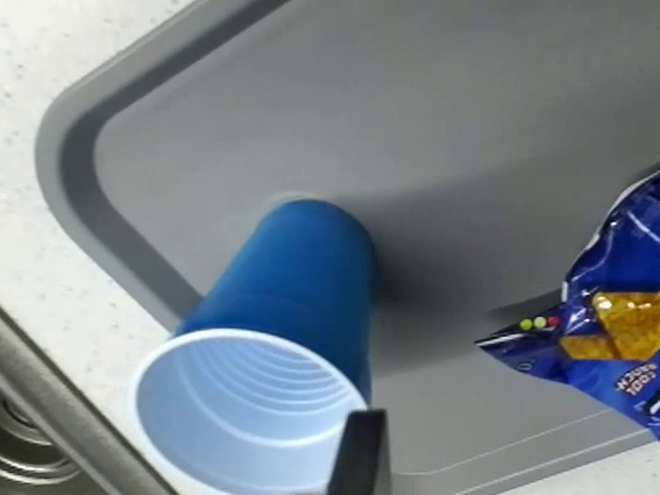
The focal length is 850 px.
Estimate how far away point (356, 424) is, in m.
0.148
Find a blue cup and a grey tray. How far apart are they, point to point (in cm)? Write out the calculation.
Blue cup: at (250, 386), depth ≈ 34.0 cm
Grey tray: at (447, 80), depth ≈ 34.1 cm
Difference across the image ≈ 14.5 cm
Depth difference = 34.1 − 34.0 = 0.1 cm
Distance = √(difference across the image² + depth difference²) = √(14.5² + 0.1²) = 14.5 cm
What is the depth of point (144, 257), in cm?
40.6
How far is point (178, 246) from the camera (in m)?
0.404
